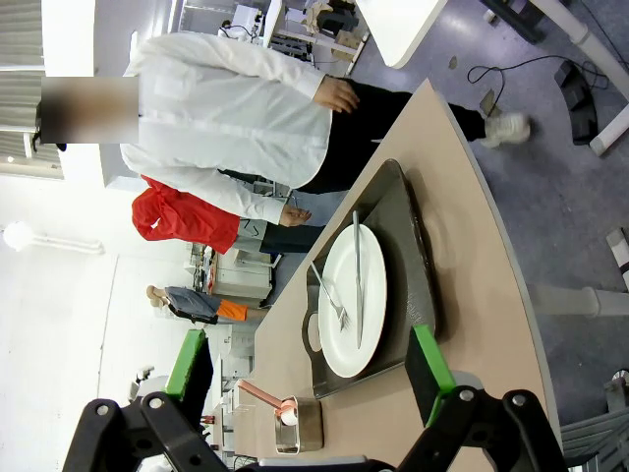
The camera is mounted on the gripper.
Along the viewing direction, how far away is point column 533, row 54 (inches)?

I'd say 46.3 inches.

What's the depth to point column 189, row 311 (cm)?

Looks like 446.2 centimeters.

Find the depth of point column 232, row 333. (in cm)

About 525.9 centimeters.

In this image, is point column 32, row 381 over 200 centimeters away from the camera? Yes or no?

Yes.

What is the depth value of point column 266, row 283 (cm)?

476.4 centimeters, roughly.

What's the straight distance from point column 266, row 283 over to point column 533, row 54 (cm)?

Best guess: 415.5 centimeters.

